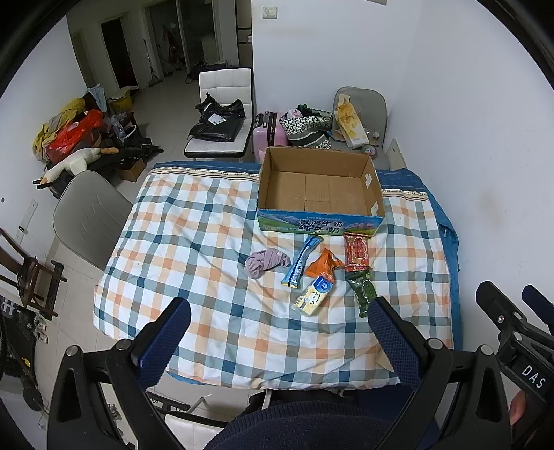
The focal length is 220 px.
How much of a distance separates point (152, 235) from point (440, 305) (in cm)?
92.6

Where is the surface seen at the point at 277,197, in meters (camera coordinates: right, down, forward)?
(0.002, -0.088, 0.672)

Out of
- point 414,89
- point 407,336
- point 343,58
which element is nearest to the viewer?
point 407,336

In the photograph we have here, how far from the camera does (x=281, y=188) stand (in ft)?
2.269

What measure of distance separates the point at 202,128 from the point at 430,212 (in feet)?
4.646

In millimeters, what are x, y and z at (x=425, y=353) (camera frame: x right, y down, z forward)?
(62, 52, 60)

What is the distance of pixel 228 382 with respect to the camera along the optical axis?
397 mm

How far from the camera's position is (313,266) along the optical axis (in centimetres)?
54.2

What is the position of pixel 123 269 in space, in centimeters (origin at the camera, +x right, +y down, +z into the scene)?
(-47.5, 13.1, 52.5)

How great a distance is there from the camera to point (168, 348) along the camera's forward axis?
0.081 m

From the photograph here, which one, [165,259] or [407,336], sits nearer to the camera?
[407,336]

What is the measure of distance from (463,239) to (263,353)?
0.735 meters

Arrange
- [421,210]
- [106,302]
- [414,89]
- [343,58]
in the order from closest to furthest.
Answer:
1. [106,302]
2. [421,210]
3. [414,89]
4. [343,58]

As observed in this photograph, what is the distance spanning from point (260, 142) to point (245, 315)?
1178 millimetres

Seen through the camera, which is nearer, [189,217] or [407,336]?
[407,336]

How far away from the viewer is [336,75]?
1.130m

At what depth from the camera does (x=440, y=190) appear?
71.0 cm

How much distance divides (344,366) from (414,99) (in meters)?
1.308

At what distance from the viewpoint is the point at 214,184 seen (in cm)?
70.2

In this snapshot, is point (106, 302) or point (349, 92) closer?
point (106, 302)

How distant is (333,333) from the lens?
0.465 metres

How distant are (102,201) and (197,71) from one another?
357.2 cm

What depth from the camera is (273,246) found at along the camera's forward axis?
1.905 feet
